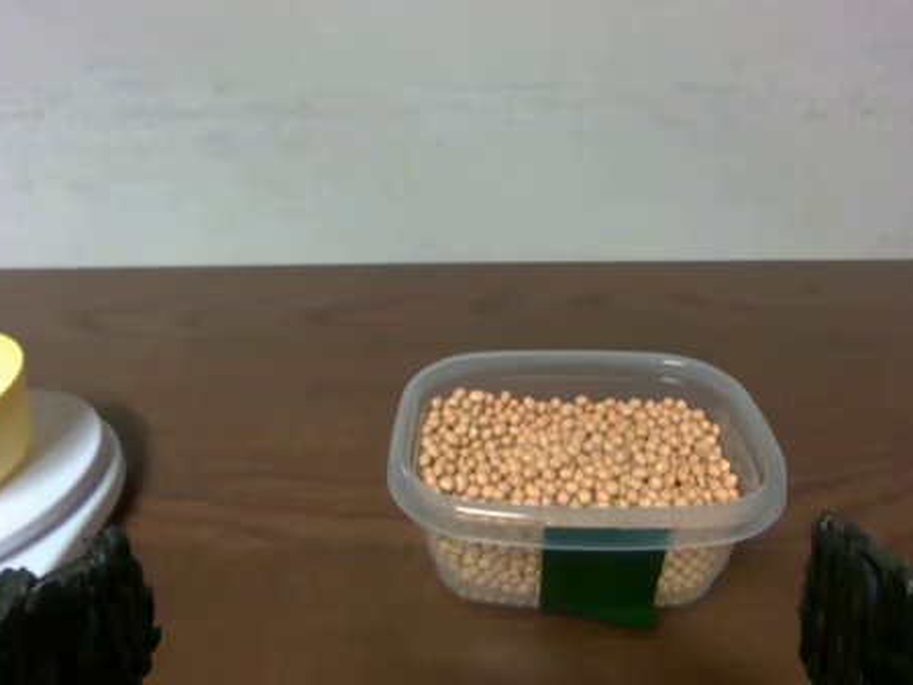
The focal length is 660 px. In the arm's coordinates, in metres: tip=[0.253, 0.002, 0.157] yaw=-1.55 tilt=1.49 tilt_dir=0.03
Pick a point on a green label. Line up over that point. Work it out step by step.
Green label: pixel (604, 577)
Going straight down, the gripper lands: below the picture
Error right in the picture: about 0.051 m
Error up in the picture: about 0.125 m
Picture right, in the arm's axes = (cos(yaw), sin(yaw)) = (cos(-1.55), sin(-1.55)) = (0.021, -1.000)
Picture up, in the arm's axes = (-sin(yaw), cos(yaw)) = (1.000, 0.021)
Move = error right * picture right + error up * picture up = 0.051 * (0.021, -1.000) + 0.125 * (1.000, 0.021) = (0.126, -0.048) m
Goal = tip + move = (0.253, 0.002) + (0.126, -0.048) = (0.379, -0.046) m
Length of the move = sqrt(0.126^2 + (-0.048)^2) = 0.135 m
Already lined up (within 0.02 m)? 0.135 >= 0.02, so no
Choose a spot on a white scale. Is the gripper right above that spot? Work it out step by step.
White scale: pixel (43, 473)
Going straight down, the gripper lands: below the picture
Error right in the picture: about -0.208 m
Error up in the picture: about 0.181 m
Picture right, in the arm's axes = (cos(yaw), sin(yaw)) = (cos(-1.55), sin(-1.55)) = (0.021, -1.000)
Picture up, in the arm's axes = (-sin(yaw), cos(yaw)) = (1.000, 0.021)
Move = error right * picture right + error up * picture up = -0.208 * (0.021, -1.000) + 0.181 * (1.000, 0.021) = (0.177, 0.212) m
Goal = tip + move = (0.253, 0.002) + (0.177, 0.212) = (0.430, 0.214) m
Length of the move = sqrt(0.177^2 + 0.212^2) = 0.276 m
Lined up (within 0.02 m)? 0.276 >= 0.02, so no
